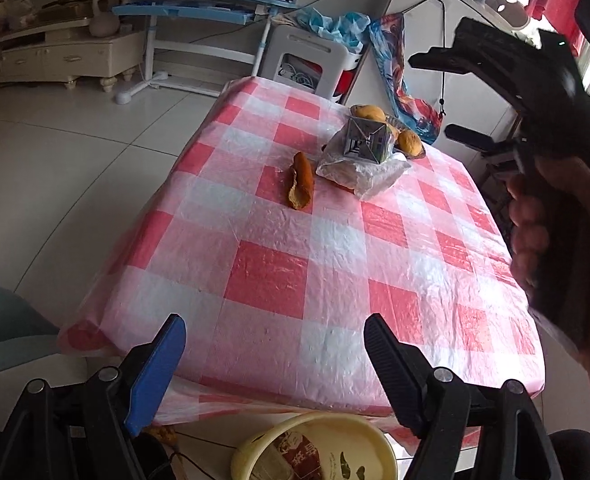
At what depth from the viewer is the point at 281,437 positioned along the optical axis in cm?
43.4

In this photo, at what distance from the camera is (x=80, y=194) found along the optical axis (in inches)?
26.24

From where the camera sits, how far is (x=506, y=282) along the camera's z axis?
317 mm

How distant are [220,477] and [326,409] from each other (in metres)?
0.447

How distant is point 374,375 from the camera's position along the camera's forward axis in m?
0.178

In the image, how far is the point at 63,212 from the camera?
0.609 metres

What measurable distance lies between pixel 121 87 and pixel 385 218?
1.528 meters

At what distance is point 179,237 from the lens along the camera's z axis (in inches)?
7.73

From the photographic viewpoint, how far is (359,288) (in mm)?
226

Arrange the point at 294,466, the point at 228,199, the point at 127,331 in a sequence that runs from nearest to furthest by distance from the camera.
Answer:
the point at 127,331 < the point at 228,199 < the point at 294,466

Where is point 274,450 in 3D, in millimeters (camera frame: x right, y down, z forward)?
(-30, 396, 415)

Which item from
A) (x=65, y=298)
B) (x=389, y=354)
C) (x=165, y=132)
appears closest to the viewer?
(x=389, y=354)

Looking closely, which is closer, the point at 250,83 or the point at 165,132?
the point at 250,83

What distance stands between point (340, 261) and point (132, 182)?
0.795 metres

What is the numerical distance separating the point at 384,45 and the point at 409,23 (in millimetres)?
180

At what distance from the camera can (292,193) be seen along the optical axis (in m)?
0.264

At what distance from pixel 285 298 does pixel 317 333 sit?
0.034 metres

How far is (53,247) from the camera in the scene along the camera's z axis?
539mm

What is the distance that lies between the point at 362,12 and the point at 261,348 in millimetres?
1470

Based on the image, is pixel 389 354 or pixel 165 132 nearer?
pixel 389 354

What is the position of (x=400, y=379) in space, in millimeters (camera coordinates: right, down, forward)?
(35, 45, 78)

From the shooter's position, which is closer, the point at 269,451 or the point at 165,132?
the point at 269,451

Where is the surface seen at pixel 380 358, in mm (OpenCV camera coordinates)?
(33, 44, 96)
